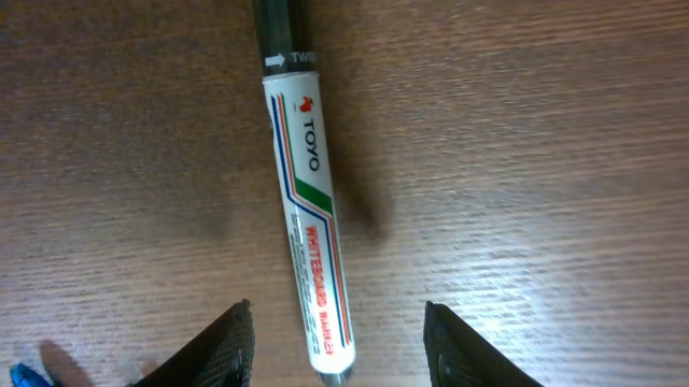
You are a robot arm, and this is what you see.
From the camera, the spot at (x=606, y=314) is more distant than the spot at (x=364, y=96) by 21 millimeters.
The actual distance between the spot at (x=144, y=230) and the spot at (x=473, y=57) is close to 119 millimeters.
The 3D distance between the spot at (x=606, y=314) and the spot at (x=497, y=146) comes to 78 millimeters.
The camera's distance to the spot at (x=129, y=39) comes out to 100 millimeters.
